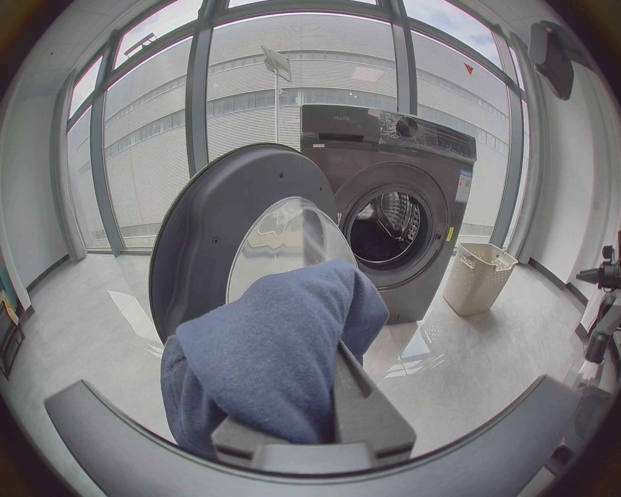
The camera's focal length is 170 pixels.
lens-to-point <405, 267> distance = 0.572 m.
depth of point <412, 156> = 0.400 m.
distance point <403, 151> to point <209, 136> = 1.324 m.
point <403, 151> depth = 0.395 m.
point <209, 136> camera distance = 1.007 m.
